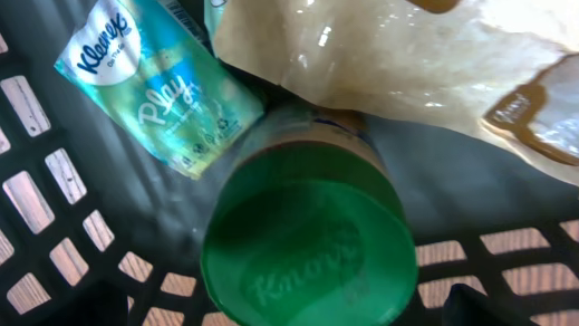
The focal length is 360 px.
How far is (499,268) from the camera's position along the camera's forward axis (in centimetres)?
16.4

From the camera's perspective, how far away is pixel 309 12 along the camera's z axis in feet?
0.389

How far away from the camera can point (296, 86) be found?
130 millimetres

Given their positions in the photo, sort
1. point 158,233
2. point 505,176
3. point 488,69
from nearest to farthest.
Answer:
point 488,69, point 505,176, point 158,233

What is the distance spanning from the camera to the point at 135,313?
173 mm

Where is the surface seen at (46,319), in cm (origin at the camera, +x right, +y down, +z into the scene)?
(-4.8, 3.1, 6.9)

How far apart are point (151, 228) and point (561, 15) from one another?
0.649ft

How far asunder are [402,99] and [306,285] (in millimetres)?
71

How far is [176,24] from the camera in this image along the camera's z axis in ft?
0.442

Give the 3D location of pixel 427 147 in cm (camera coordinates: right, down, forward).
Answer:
(6.7, -0.7, 17.7)

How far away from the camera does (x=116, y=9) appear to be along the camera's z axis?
13.2 cm

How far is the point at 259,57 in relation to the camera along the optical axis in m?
0.128

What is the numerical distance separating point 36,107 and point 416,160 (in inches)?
6.97

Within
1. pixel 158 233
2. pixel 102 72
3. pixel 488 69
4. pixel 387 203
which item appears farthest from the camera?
pixel 158 233

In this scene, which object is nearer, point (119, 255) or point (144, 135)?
point (144, 135)

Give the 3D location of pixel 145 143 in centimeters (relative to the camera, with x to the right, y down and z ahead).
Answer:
(-6.1, -0.8, 15.2)

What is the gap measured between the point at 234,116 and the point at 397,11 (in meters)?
0.072

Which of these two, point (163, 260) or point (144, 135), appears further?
point (163, 260)

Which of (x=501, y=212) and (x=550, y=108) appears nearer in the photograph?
(x=550, y=108)

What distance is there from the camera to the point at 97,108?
172mm

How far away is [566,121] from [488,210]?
65 mm

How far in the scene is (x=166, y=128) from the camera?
0.489 ft
